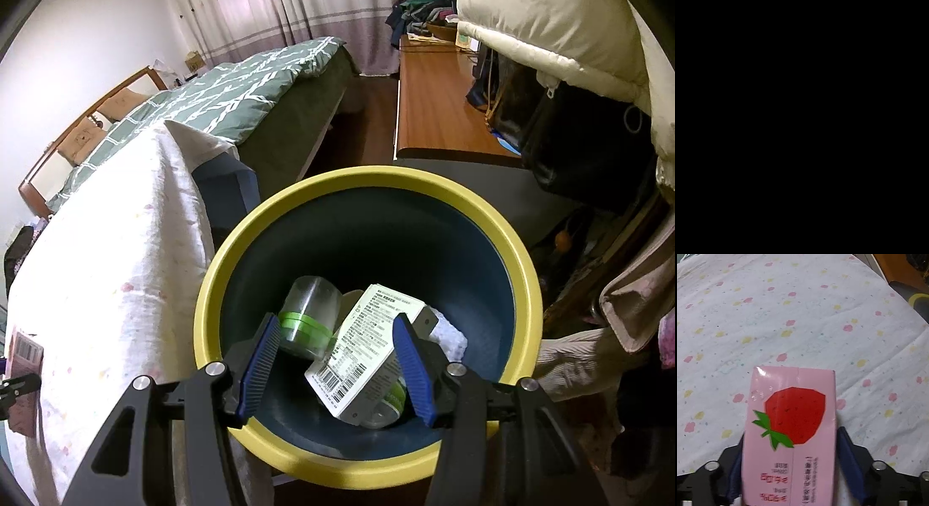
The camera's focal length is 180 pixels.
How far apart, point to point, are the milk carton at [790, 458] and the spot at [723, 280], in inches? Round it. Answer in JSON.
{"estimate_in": 8}
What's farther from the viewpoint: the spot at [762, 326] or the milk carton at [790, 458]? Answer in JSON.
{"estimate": "spot at [762, 326]"}
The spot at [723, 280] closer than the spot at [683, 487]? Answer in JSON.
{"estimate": false}
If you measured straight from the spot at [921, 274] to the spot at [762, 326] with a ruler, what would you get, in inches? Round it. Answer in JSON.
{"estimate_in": 32}
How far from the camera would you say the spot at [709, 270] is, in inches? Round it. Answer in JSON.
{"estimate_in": 7}
